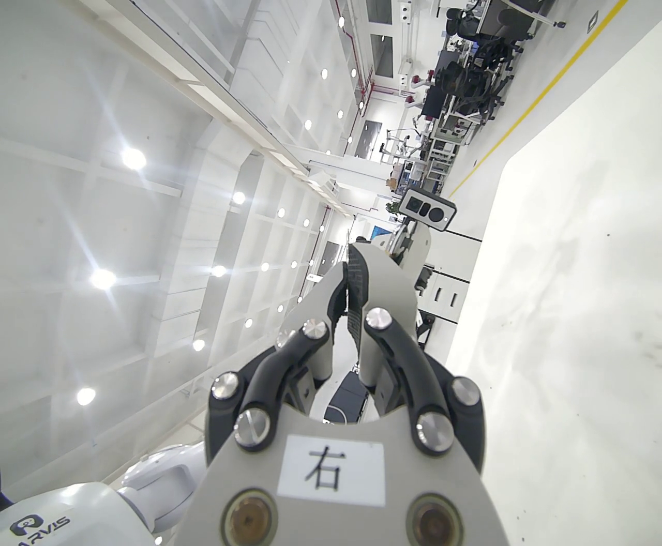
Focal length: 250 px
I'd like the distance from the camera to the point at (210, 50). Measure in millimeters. 2915
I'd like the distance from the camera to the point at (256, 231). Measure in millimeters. 4629
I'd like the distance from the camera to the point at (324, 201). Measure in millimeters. 6220
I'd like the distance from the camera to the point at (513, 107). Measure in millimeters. 2842
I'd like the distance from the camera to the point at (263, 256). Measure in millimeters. 4954
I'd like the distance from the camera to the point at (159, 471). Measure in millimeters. 408
